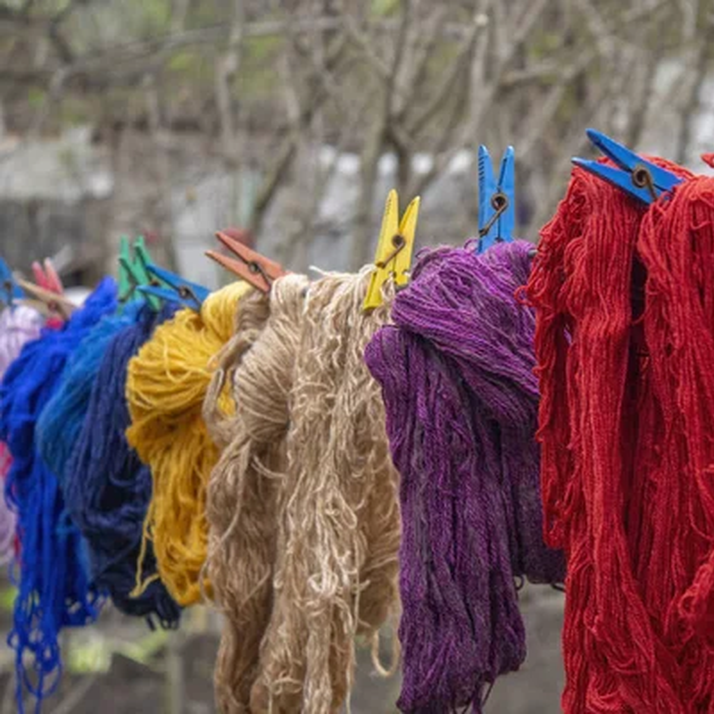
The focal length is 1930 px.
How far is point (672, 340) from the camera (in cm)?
101.4
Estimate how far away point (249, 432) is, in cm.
127.4
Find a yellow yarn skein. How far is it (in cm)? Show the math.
Position in the image: (177, 432)
Endpoints: (174, 597), (184, 311)
Size in the image = √((184 − 174)² + (597 − 311)²) = 286 px
Physical size ≈ 20.2 cm
Depth = focal length × physical size / size in the image = 1930 × 20.2 / 286 = 136.3 cm
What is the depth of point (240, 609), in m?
1.30
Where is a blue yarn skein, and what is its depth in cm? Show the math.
Position in the image: (116, 484)
Endpoints: (127, 613), (141, 306)
Size in the image = √((141 − 127)² + (613 − 306)²) = 307 px
Physical size ≈ 22.5 cm
Depth = focal length × physical size / size in the image = 1930 × 22.5 / 307 = 141.4 cm
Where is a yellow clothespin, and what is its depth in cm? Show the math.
Position in the image: (393, 249)
Endpoints: (377, 306), (416, 197)
Size in the image = √((416 − 377)² + (306 − 197)²) = 116 px
Physical size ≈ 7.2 cm
Depth = focal length × physical size / size in the image = 1930 × 7.2 / 116 = 119.8 cm
